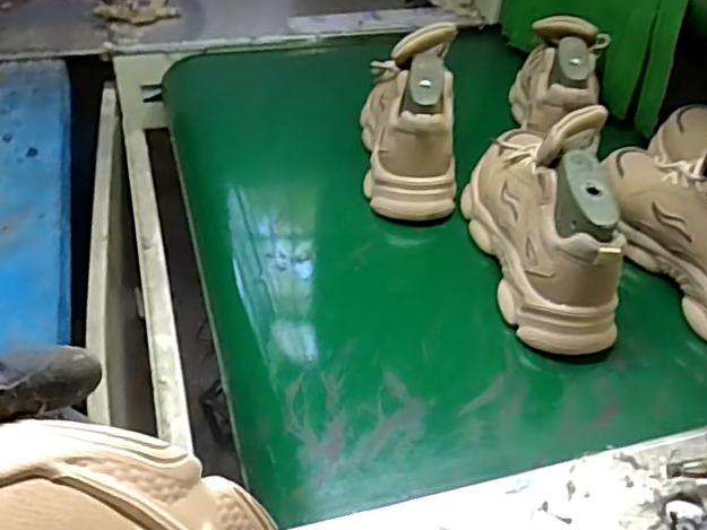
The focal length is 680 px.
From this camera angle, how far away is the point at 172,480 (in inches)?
7.54

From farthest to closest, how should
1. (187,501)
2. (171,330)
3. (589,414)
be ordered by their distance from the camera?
(171,330) > (589,414) > (187,501)

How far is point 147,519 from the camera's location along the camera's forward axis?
0.18 metres

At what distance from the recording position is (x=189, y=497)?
0.20 m

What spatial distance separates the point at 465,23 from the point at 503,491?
0.92 meters

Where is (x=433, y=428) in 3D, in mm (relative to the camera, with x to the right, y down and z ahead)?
(65, 133, 549)

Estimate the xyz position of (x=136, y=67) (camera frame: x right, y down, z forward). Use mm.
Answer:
(-330, -300, 1028)

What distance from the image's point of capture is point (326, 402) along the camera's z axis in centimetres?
56.7

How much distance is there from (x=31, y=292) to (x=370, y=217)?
0.36m

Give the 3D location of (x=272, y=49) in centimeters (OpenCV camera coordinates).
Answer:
(-12.9, -34.1, 107.4)

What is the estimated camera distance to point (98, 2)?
3.615ft

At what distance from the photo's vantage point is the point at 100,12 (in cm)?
108.0

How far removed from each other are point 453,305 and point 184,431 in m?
0.30

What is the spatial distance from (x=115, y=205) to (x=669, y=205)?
0.65m

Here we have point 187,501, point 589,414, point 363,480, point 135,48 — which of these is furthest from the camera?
point 135,48

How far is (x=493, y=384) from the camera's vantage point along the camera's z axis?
58.9 centimetres

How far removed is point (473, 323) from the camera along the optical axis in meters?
0.64

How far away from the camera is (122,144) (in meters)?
1.04

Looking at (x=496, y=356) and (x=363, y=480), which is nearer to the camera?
(x=363, y=480)

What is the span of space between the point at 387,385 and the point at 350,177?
1.114 feet

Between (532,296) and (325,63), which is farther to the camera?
(325,63)

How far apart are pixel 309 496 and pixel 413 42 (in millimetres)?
497

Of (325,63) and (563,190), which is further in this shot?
(325,63)
